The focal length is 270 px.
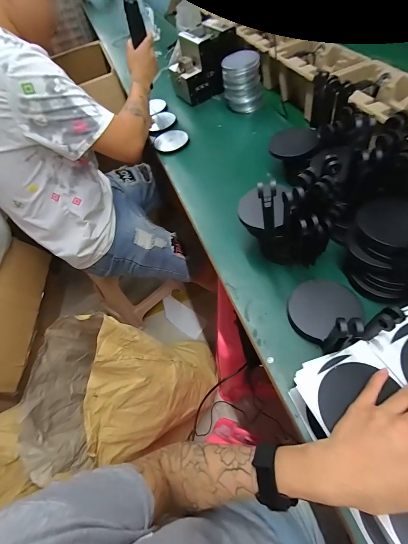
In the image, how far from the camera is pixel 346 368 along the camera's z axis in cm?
32.3

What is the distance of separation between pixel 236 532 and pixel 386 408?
0.251 m

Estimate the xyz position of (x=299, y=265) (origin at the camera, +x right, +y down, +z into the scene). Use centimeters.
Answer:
(16.9, -1.2, 47.4)

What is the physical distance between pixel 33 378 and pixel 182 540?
1.810 ft

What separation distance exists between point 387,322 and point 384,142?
230mm

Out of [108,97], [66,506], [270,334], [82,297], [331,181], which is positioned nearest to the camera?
[66,506]

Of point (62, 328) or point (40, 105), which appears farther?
point (62, 328)

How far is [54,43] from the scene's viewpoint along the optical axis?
158.3cm

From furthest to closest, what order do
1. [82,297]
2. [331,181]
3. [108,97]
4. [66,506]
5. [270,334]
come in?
1. [82,297]
2. [108,97]
3. [270,334]
4. [331,181]
5. [66,506]

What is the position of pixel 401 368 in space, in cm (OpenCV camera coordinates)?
(23.0, 11.3, 31.3)

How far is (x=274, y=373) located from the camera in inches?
15.30

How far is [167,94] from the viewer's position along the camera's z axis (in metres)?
0.874

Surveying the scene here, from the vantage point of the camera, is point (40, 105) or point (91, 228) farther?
point (91, 228)

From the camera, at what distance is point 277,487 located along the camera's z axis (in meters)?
0.270

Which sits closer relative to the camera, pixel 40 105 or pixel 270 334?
pixel 270 334

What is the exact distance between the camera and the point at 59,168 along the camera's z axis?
64.2 cm

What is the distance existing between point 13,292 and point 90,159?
26.91 inches

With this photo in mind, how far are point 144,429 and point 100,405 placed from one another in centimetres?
13.3

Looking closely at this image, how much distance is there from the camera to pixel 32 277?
1.120 metres

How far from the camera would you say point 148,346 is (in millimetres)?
727

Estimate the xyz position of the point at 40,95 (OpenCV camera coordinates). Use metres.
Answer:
(-0.318, -0.342, 0.514)

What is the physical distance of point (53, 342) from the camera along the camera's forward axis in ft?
2.256

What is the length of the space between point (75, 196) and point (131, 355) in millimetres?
435
